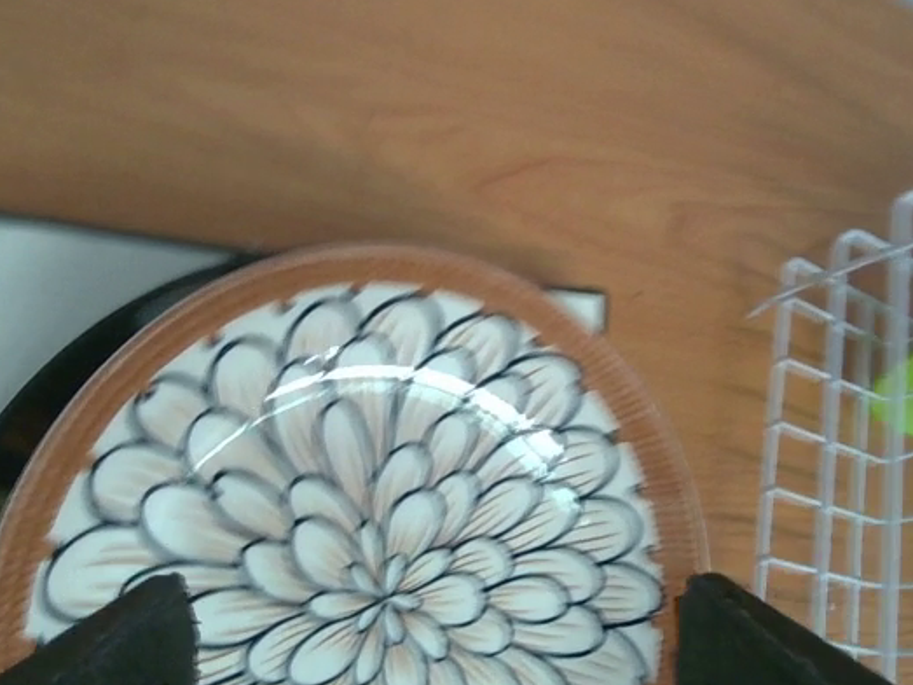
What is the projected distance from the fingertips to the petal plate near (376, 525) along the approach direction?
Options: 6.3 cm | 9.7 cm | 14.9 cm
9.7 cm
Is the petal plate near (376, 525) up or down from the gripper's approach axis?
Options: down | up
down
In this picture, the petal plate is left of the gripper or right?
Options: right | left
left
